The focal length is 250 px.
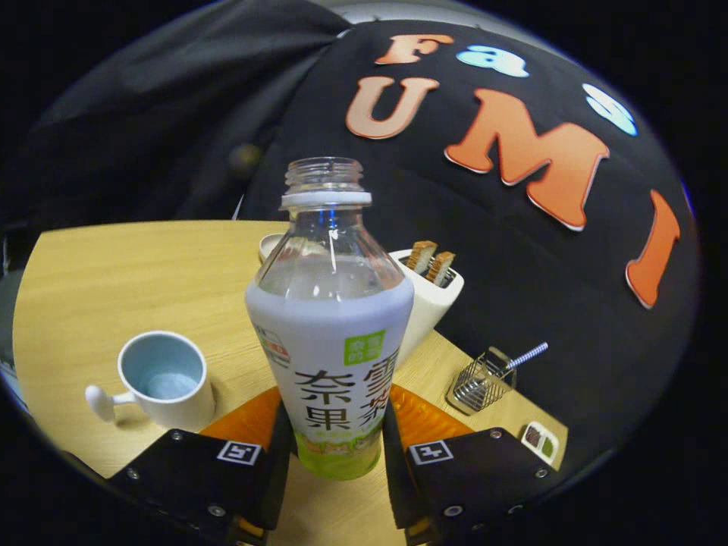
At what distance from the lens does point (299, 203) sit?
74 mm

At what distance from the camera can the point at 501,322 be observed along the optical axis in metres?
0.425

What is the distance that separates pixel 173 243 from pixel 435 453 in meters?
0.607

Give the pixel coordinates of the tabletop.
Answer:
(96, 280)

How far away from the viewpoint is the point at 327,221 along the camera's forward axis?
0.251 ft

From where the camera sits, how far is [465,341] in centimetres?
47.3

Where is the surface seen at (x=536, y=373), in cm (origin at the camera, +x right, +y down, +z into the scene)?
(35.8, 22.4, 37.2)

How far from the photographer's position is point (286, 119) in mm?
742

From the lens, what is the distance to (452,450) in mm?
62

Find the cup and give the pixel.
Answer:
(169,379)

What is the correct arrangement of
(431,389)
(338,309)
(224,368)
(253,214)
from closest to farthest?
(338,309)
(224,368)
(431,389)
(253,214)

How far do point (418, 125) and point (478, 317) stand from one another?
1.664ft

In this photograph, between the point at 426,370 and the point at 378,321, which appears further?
the point at 426,370

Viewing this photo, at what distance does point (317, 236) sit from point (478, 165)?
48.2cm

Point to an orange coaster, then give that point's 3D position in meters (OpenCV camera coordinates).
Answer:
(249, 421), at (-0.052, 0.080, 0.087)

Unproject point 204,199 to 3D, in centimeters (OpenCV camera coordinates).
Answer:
(-58.2, -32.6, 74.7)

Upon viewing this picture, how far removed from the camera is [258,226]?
679 millimetres

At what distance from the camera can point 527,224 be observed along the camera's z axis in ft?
1.248

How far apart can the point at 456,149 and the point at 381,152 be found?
0.194 metres

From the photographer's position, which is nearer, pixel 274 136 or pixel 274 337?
pixel 274 337
